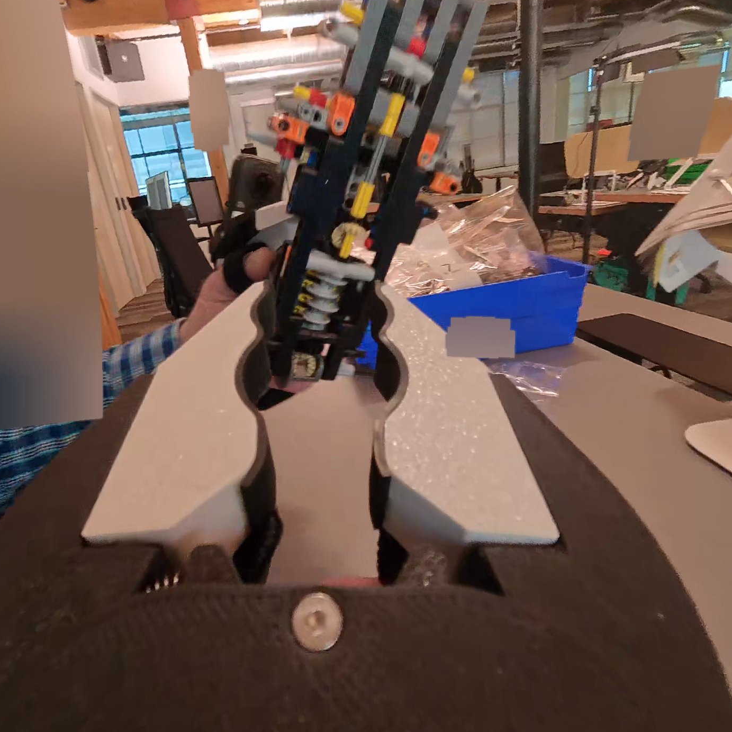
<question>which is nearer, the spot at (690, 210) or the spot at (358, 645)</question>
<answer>The spot at (358, 645), I think.</answer>
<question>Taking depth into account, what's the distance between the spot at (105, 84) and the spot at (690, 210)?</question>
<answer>About 607.8 cm apart.</answer>
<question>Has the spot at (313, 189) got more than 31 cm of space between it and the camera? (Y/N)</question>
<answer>N.</answer>
